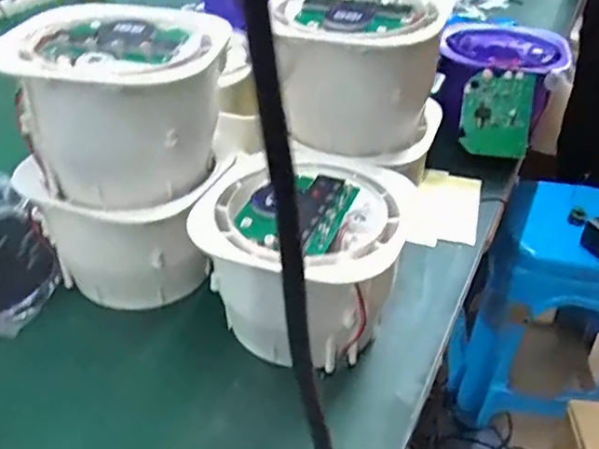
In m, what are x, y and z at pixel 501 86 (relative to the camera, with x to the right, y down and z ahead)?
(0.198, -0.135, 0.597)

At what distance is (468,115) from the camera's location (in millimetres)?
614

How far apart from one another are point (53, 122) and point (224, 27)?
12.8cm

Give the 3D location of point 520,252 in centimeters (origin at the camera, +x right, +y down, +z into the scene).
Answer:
(40.2, 5.2, 111.6)

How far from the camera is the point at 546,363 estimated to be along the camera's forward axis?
5.246ft

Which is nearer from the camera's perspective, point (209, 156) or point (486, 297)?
point (209, 156)

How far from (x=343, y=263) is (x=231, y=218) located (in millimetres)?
83

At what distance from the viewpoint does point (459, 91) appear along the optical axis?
0.60 metres

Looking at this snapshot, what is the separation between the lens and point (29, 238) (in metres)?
0.49

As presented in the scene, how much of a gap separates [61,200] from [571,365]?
150.9 centimetres

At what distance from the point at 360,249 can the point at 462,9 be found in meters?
0.74

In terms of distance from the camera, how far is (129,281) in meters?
0.45

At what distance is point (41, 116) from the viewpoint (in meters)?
0.38

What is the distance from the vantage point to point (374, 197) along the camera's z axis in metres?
0.42

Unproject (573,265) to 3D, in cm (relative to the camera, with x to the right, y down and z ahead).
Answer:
(48.8, 7.2, 109.0)

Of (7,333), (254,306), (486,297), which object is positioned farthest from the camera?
(486,297)

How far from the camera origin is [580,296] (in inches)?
44.81

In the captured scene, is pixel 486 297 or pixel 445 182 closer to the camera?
pixel 445 182

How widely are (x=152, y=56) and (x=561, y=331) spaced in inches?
57.42

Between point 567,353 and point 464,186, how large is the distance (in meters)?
1.16

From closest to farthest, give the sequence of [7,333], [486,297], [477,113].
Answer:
[7,333] < [477,113] < [486,297]

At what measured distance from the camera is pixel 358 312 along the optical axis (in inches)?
15.11
